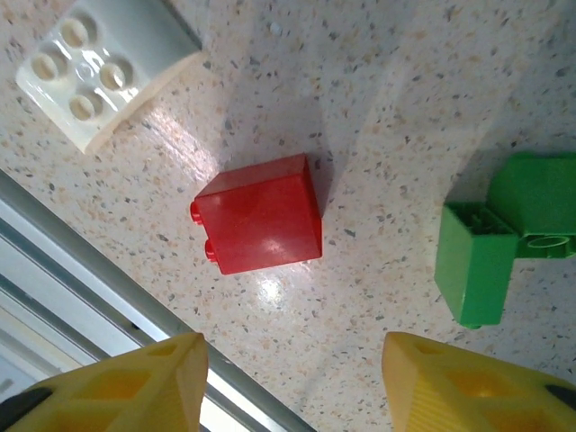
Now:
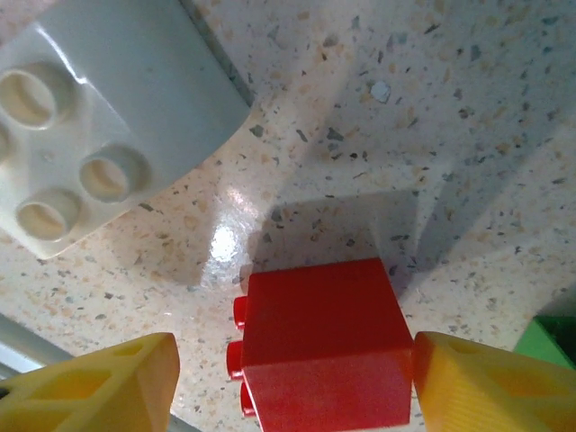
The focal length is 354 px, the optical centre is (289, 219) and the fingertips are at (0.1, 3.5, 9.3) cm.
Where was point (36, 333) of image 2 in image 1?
[82, 236]
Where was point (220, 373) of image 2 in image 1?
[209, 270]
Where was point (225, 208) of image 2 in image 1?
[195, 123]
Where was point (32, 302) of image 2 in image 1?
[80, 209]
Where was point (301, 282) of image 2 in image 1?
[248, 170]
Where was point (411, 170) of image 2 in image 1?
[309, 81]
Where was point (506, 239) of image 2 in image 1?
[394, 130]
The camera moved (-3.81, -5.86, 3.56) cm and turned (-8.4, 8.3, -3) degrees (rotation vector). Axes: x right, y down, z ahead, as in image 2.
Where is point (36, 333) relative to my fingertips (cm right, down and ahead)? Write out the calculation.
In image 1: (82, 236)
Lens distortion: small
With the camera's turn undone = (82, 236) rotated by (8.4, -8.3, 3) degrees = (5, 169)
Disparity in y = 169 − 333 = -164 px
Pixels from centre = 169 − 219 = -50 px
Depth = (focal length × move down − pixels from centre × move ahead) ÷ disparity = (354 × (-5.86) − (-50) × 3.56) ÷ (-164) = (-2074.44 − (-178)) ÷ (-164) = -1896.44 ÷ (-164) = 11.6 cm
Right of the camera = (x − centre x) × depth ÷ focal length = (36 − 289) × 11.6 ÷ 354 = -8.3 cm
Down from the camera = (y − centre y) × depth ÷ focal length = (333 − 219) × 11.6 ÷ 354 = 3.7 cm
From the fingertips = (right, down, depth) − fingertips = (-8.3, 3.7, 11.6) − (0.1, 3.5, 9.3) = (-8.4, 0.2, 2.3) cm
Between the fingers? no
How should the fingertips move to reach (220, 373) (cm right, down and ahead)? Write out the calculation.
In image 1: (209, 270)
Lens distortion: small
With the camera's turn undone = (209, 270) rotated by (8.4, -8.3, 3) degrees = (153, 213)
Disparity in y = 213 − 373 = -160 px
Pixels from centre = 213 − 219 = -6 px
Depth = (focal length × move down − pixels from centre × move ahead) ÷ disparity = (354 × (-5.86) − (-6) × 3.56) ÷ (-160) = (-2074.44 − (-21.36)) ÷ (-160) = -2053.08 ÷ (-160) = 12.8 cm
Right of the camera = (x − centre x) × depth ÷ focal length = (220 − 289) × 12.8 ÷ 354 = -2.5 cm
Down from the camera = (y − centre y) × depth ÷ focal length = (373 − 219) × 12.8 ÷ 354 = 5.6 cm
From the fingertips = (right, down, depth) − fingertips = (-2.5, 5.6, 12.8) − (0.1, 3.5, 9.3) = (-2.6, 2.1, 3.5) cm
Between the fingers? no
